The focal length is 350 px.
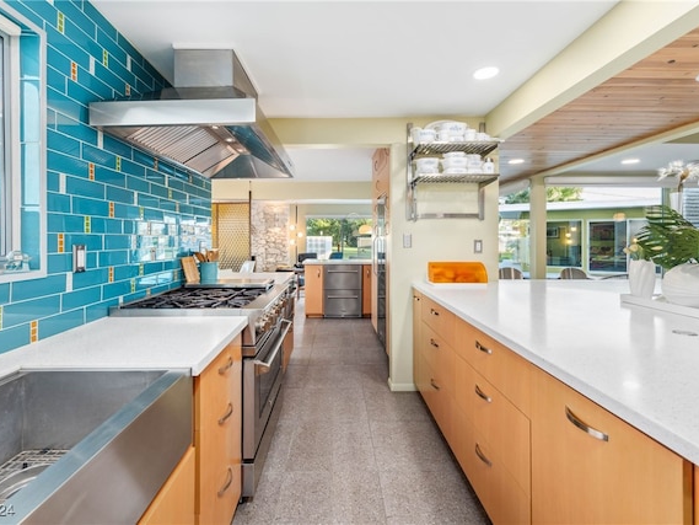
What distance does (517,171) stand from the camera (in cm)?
489

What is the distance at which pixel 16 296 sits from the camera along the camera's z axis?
114 cm

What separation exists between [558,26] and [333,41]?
112cm

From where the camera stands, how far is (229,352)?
4.61 ft

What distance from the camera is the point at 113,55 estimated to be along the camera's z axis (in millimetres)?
1692

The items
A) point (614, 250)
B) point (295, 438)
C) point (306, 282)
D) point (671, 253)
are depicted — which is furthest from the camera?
point (614, 250)

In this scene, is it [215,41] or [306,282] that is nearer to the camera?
[215,41]

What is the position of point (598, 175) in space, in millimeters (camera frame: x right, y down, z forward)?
(3633, -1274, 5307)

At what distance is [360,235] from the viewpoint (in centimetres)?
988

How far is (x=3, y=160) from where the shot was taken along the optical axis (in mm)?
1167

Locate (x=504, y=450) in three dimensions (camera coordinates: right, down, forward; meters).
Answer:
(0.57, 0.69, 1.32)

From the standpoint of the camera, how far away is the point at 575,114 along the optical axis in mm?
2756

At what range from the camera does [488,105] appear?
2.80 metres

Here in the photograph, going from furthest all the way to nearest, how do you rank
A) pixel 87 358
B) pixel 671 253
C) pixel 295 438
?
pixel 295 438, pixel 671 253, pixel 87 358

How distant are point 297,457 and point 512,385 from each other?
1.34 meters

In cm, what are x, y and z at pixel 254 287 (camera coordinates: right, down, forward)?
(-66, 17, 245)

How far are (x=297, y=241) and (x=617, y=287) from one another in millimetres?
7563

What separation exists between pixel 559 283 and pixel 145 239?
2.96m

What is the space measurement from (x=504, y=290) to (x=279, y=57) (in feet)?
6.76

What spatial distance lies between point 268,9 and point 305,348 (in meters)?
3.34

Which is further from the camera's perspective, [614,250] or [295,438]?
[614,250]

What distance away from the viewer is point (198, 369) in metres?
1.05

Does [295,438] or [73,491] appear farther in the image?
[295,438]
